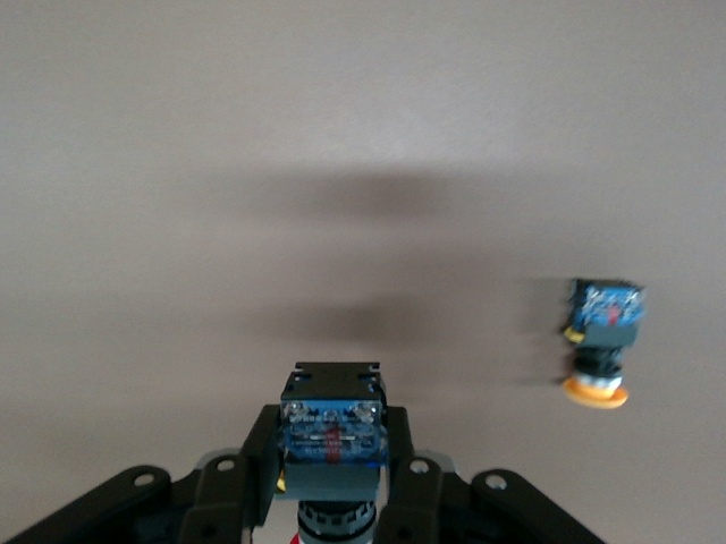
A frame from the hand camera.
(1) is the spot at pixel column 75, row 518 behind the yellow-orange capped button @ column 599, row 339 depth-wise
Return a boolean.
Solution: false
